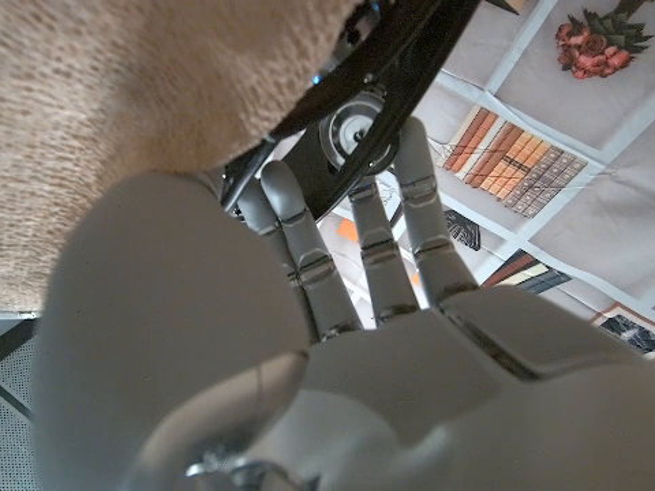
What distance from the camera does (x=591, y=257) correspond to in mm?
559

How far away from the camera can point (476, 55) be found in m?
0.483

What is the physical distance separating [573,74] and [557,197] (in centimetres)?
16.7

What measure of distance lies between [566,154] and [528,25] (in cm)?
18.3

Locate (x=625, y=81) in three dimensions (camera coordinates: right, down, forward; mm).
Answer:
(388, -198, 447)

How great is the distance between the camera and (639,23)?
420 mm

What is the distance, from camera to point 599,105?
46.8cm

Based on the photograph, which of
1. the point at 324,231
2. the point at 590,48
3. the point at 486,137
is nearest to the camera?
the point at 590,48

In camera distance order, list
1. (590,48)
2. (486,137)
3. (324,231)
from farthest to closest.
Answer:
1. (324,231)
2. (486,137)
3. (590,48)

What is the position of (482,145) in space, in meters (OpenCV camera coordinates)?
(0.253, -0.153, 0.538)

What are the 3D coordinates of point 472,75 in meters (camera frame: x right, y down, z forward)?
(0.218, -0.238, 0.496)

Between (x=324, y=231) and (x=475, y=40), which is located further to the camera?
(x=324, y=231)

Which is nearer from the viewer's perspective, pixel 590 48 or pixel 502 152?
pixel 590 48

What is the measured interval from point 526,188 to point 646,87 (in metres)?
0.166

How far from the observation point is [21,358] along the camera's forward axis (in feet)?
3.411

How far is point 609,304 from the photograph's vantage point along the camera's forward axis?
0.584m

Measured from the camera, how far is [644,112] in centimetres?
45.6

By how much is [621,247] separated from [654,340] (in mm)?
183

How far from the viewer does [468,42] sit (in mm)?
479

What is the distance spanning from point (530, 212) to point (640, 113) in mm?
167

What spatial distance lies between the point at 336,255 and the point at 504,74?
1.443 ft

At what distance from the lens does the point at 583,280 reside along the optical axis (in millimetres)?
581
